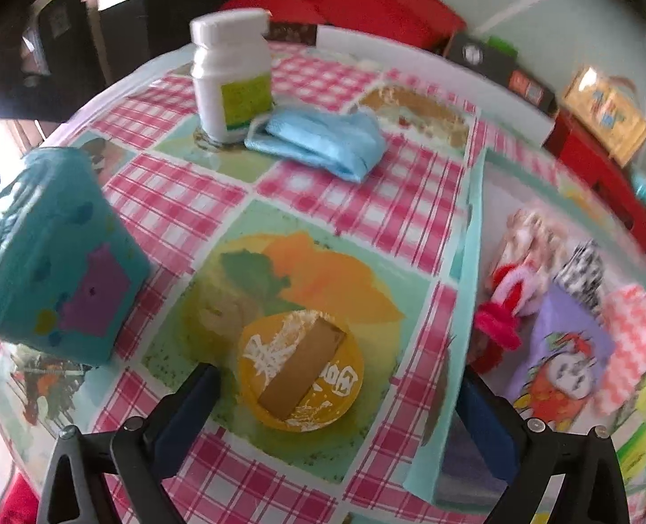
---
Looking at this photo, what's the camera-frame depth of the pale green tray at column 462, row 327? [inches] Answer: 4.2
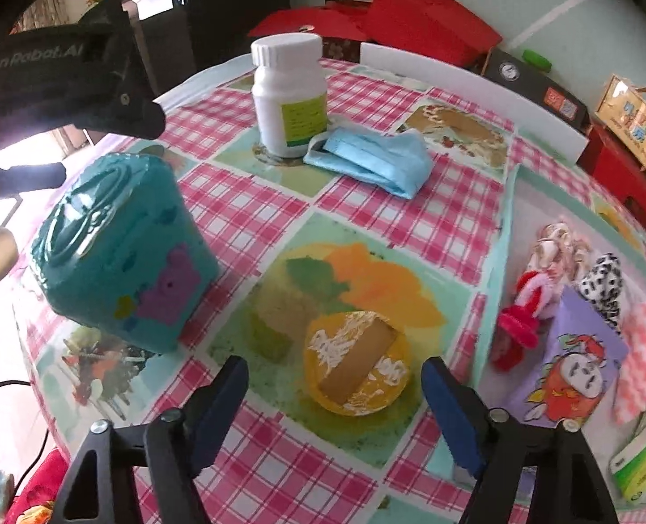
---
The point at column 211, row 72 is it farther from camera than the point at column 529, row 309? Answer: Yes
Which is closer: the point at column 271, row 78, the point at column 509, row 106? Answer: point at column 271, row 78
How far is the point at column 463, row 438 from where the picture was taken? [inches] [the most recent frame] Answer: 2.4
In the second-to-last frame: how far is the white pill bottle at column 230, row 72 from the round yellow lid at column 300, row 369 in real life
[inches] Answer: 7.0
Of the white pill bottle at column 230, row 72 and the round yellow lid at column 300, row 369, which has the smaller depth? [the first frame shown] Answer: round yellow lid
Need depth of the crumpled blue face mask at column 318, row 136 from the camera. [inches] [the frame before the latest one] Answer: 6.5
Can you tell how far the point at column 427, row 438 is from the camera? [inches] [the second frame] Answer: 4.3
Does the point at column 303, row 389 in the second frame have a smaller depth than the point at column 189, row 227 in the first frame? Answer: Yes
